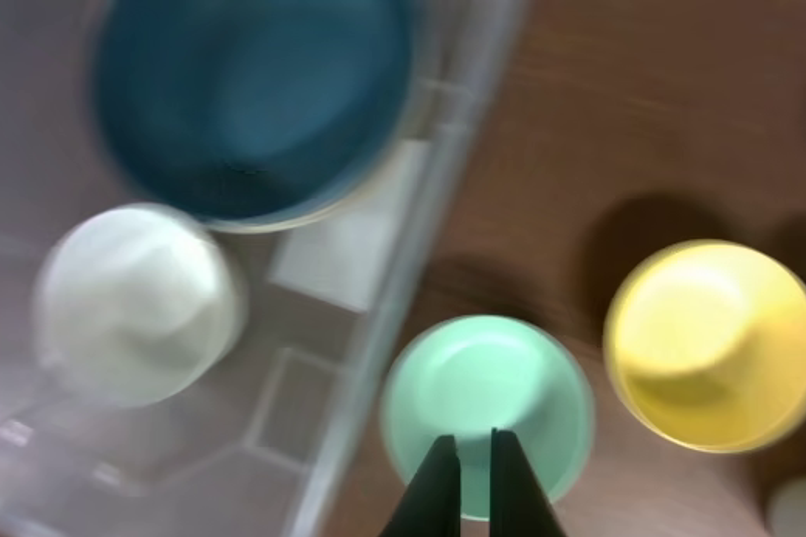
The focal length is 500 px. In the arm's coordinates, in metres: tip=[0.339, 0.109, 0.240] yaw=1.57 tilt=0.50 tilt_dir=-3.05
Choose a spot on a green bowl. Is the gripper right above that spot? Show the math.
Green bowl: at (485, 374)
Going straight down, the gripper lands at: (481, 355)
Offset right in the picture: about 0.003 m
Offset up in the picture: about -0.013 m
Picture right, in the arm's axes = (cos(yaw), sin(yaw)) = (cos(1.57), sin(1.57)) = (0.001, 1.000)
Picture up, in the arm's axes = (-sin(yaw), cos(yaw)) = (-1.000, 0.001)
Move = offset right * picture right + offset up * picture up = 0.003 * (0.001, 1.000) + (-0.013) * (-1.000, 0.001) = (0.013, 0.003) m
Goal = tip + move = (0.339, 0.109) + (0.013, 0.003) = (0.352, 0.112) m
Distance to move = sqrt(0.013^2 + 0.003^2) = 0.013 m
Lined up (within 0.02 m)? 0.013 < 0.02, so yes
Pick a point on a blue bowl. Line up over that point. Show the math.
Blue bowl: at (251, 87)
Going straight down, the gripper lands at: (481, 355)
Offset right in the picture: about -0.154 m
Offset up in the picture: about 0.178 m
Picture right, in the arm's axes = (cos(yaw), sin(yaw)) = (cos(1.57), sin(1.57)) = (0.001, 1.000)
Picture up, in the arm's axes = (-sin(yaw), cos(yaw)) = (-1.000, 0.001)
Move = offset right * picture right + offset up * picture up = -0.154 * (0.001, 1.000) + 0.178 * (-1.000, 0.001) = (-0.178, -0.154) m
Goal = tip + move = (0.339, 0.109) + (-0.178, -0.154) = (0.161, -0.045) m
Distance to move = sqrt((-0.178)^2 + (-0.154)^2) = 0.235 m
Lined up already (within 0.02 m)? 0.235 >= 0.02, so no
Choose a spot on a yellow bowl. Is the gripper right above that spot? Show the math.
Yellow bowl: at (716, 332)
Going straight down, the gripper lands at: (481, 355)
Offset right in the picture: about 0.156 m
Offset up in the picture: about 0.017 m
Picture right, in the arm's axes = (cos(yaw), sin(yaw)) = (cos(1.57), sin(1.57)) = (0.001, 1.000)
Picture up, in the arm's axes = (-sin(yaw), cos(yaw)) = (-1.000, 0.001)
Move = offset right * picture right + offset up * picture up = 0.156 * (0.001, 1.000) + 0.017 * (-1.000, 0.001) = (-0.017, 0.156) m
Goal = tip + move = (0.339, 0.109) + (-0.017, 0.156) = (0.322, 0.265) m
Distance to move = sqrt((-0.017)^2 + 0.156^2) = 0.157 m
Lined up (within 0.02 m)? 0.157 >= 0.02, so no
